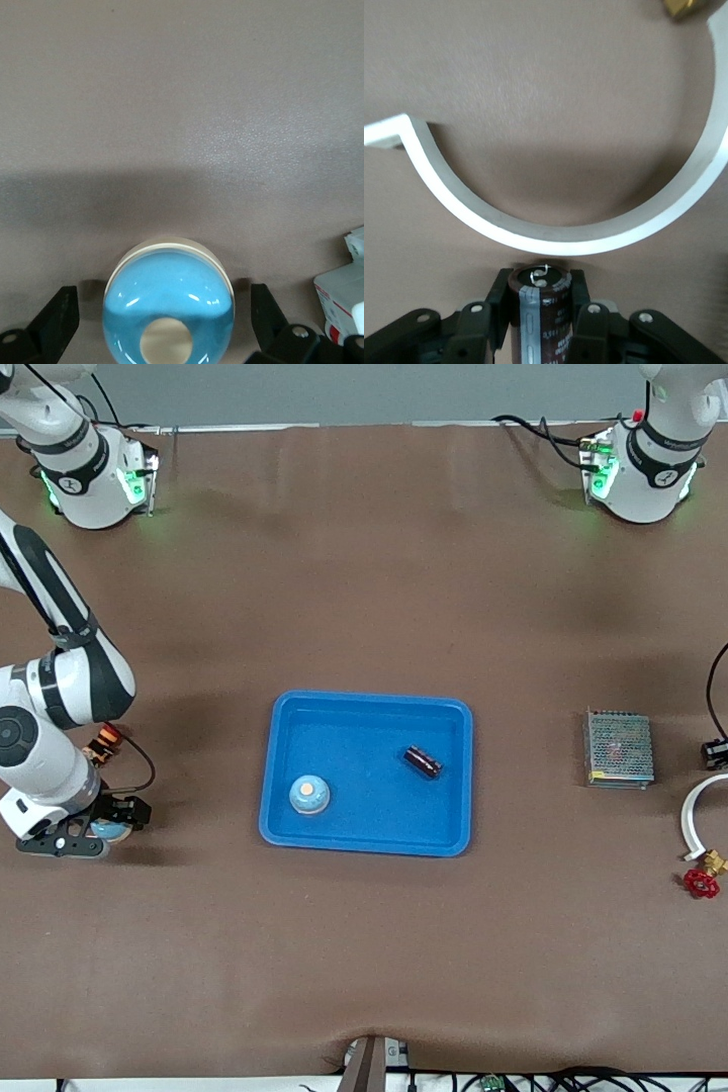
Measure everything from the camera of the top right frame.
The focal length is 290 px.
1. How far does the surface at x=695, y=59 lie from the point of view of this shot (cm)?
14.3 centimetres
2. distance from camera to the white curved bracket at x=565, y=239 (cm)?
14.2 centimetres
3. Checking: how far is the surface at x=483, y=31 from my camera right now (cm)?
15.0 centimetres
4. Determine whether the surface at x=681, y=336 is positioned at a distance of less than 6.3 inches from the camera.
Yes
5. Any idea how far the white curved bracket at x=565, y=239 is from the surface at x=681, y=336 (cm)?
6.3 centimetres
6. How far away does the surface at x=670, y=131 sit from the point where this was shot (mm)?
149 millimetres
